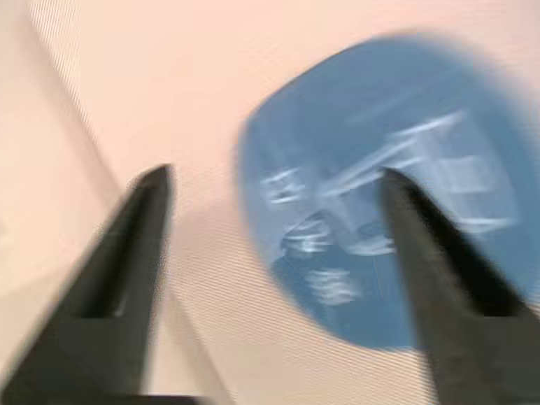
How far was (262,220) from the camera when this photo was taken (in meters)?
0.186

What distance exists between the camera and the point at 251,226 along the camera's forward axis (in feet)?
0.626

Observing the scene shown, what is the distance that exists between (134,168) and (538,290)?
0.165m

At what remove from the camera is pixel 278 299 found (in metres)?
0.200

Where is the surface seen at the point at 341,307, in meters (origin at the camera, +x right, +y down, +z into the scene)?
(0.028, 0.041, 0.182)

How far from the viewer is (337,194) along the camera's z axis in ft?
0.536

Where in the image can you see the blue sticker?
(420, 117)

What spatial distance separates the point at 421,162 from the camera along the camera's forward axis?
14.4 centimetres

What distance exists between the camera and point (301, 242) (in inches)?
7.08

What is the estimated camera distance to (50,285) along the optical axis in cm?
26.0

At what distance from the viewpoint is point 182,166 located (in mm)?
199

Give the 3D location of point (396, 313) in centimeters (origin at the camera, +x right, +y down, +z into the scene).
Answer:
(4.6, 4.1, 17.0)
